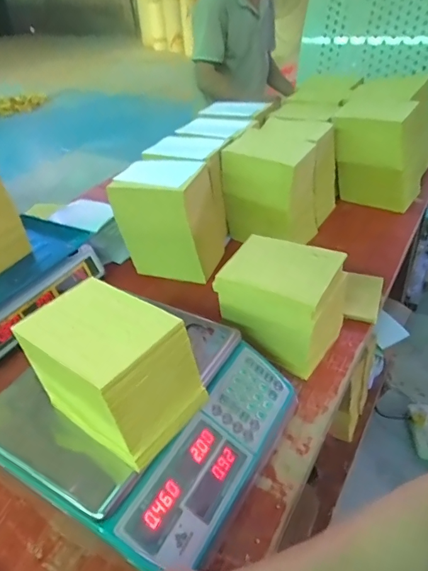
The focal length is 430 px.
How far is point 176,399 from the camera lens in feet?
1.593

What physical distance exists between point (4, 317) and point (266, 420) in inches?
18.19

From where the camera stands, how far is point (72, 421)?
51.5cm

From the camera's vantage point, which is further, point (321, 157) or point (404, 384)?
point (404, 384)

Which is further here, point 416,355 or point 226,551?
point 416,355

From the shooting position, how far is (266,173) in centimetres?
82.9

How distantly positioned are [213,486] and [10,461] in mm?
231

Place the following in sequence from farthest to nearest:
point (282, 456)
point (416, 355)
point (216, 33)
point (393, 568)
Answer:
1. point (416, 355)
2. point (216, 33)
3. point (282, 456)
4. point (393, 568)

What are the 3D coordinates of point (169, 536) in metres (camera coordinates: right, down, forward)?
(-0.046, 0.263, 0.453)

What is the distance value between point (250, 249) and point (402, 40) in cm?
108.4

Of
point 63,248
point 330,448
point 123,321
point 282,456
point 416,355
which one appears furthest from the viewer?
point 416,355

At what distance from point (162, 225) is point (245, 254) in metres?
0.214

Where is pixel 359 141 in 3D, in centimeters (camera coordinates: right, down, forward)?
(40.4, -39.9, 119.7)

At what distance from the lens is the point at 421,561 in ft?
1.106

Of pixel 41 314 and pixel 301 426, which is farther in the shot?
pixel 301 426

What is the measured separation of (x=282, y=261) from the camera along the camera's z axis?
0.649 meters

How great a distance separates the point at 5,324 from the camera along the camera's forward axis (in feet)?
2.358

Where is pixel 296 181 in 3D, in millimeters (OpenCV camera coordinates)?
(160, -201, 841)

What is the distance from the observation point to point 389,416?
1.562 metres

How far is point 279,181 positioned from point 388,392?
1.100m

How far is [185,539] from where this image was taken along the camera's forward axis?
0.455 metres

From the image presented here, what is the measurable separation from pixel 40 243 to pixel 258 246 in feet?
1.514

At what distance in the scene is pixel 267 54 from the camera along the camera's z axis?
1655 mm
